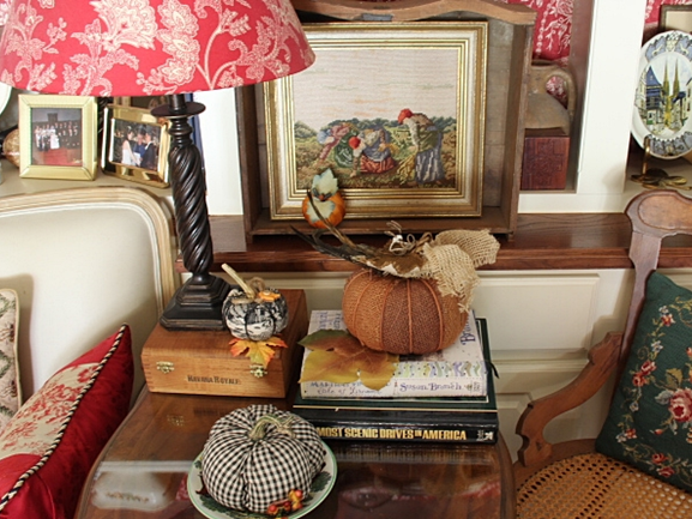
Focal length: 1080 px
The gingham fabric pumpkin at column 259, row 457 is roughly 15.7 centimeters across.
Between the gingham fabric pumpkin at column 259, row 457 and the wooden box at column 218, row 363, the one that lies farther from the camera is the wooden box.
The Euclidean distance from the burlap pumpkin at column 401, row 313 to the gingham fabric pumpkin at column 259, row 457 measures 30.2 centimeters.
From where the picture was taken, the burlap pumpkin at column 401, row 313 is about 154.4 centimeters away.
